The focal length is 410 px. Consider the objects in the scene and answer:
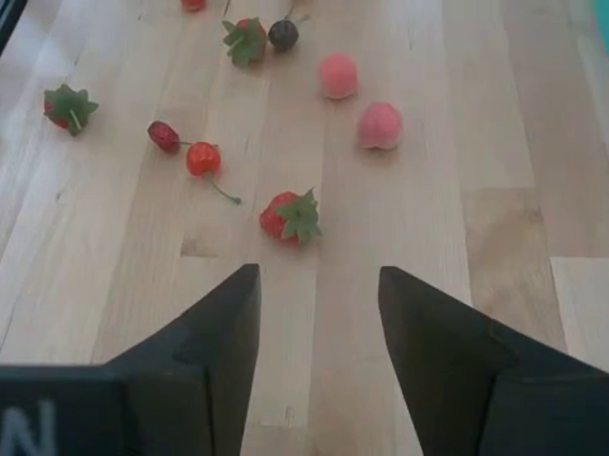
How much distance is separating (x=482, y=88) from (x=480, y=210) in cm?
10.5

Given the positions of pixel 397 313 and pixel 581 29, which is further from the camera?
pixel 581 29

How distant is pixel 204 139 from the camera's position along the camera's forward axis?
1.041ft

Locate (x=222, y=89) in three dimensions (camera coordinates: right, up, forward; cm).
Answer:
(-6.9, 11.6, 33.8)

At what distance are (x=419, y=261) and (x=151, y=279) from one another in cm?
17.5

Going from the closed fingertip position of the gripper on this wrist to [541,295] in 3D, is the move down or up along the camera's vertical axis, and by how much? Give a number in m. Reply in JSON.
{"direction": "down", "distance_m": 0.021}

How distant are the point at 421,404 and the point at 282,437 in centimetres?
16.7

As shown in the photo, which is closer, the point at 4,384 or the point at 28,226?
the point at 4,384

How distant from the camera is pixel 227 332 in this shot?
0.071m

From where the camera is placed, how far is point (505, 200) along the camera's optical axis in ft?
0.904

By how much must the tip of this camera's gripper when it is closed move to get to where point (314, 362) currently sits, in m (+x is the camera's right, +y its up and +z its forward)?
(0.002, -0.060, 0.131)

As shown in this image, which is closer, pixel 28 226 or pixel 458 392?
pixel 458 392

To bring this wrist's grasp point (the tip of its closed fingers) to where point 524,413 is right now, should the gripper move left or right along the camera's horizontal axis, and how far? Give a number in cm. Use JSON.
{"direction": "right", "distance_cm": 2.5}

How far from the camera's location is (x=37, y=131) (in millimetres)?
338

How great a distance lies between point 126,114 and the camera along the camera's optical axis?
336mm

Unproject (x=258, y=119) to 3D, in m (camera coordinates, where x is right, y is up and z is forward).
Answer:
(-0.037, 0.085, 0.321)

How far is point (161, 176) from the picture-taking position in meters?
0.306

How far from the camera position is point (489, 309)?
0.247 m

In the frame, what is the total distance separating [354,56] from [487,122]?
118mm

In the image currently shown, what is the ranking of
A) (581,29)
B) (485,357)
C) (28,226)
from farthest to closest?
(581,29) → (28,226) → (485,357)

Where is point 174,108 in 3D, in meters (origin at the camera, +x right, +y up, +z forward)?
(-0.108, 0.099, 0.334)

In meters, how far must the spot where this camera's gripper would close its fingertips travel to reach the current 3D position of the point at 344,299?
0.150

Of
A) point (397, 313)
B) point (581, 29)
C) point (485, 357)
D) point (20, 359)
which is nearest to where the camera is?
point (485, 357)

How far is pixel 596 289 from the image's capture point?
0.811 feet

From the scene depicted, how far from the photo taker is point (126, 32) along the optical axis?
15.00 inches

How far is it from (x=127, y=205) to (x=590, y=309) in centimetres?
30.6

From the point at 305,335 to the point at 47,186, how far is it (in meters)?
0.234
